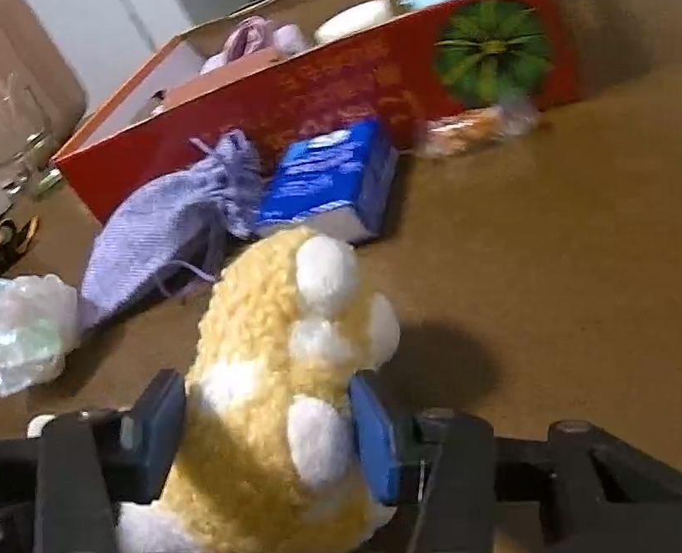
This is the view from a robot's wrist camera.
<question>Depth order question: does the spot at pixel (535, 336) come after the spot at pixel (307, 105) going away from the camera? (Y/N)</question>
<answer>N</answer>
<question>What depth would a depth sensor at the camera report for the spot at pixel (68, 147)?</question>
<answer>15.6 in</answer>
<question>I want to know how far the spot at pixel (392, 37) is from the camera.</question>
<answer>11.1 in</answer>
